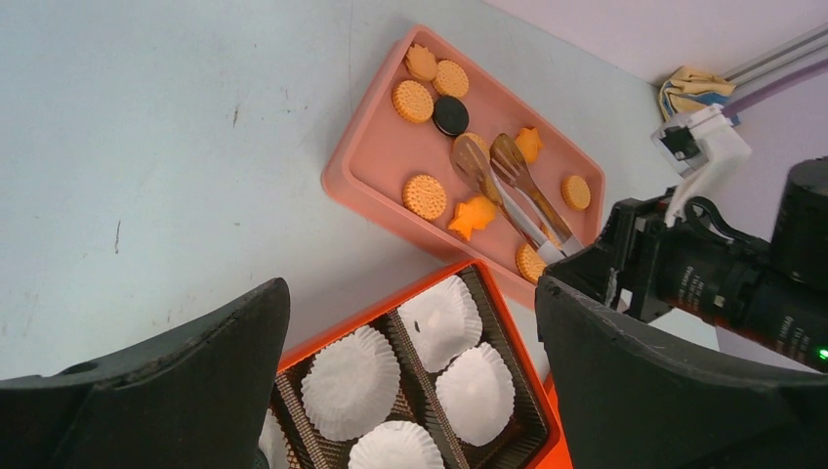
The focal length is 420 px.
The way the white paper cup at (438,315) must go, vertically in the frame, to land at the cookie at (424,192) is up.
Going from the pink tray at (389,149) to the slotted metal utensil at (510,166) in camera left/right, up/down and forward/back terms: 5 inches right, 0 inches down and 2 inches forward.
